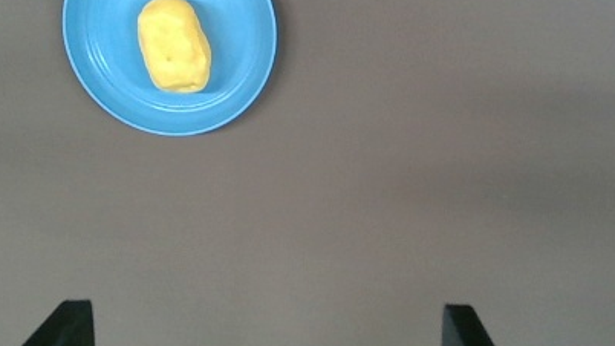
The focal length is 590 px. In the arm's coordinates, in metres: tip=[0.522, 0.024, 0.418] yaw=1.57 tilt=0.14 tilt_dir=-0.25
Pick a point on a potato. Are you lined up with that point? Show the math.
Potato: pixel (173, 45)
Going straight down, the gripper lands at: (312, 53)
Gap right in the picture ≈ -0.121 m
Gap up in the picture ≈ 0.018 m
Picture right, in the arm's axes = (cos(yaw), sin(yaw)) = (cos(1.57), sin(1.57)) = (0.001, 1.000)
Picture up, in the arm's axes = (-sin(yaw), cos(yaw)) = (-1.000, 0.001)
Move = gap right · picture right + gap up · picture up = -0.121 · (0.001, 1.000) + 0.018 · (-1.000, 0.001) = (-0.018, -0.121) m
Goal = tip + move = (0.522, 0.024) + (-0.018, -0.121) = (0.504, -0.097) m
Distance to move = √((-0.018)² + (-0.121)²) = 0.122 m
Lined up (within 0.02 m)? 0.122 ≥ 0.02, so no
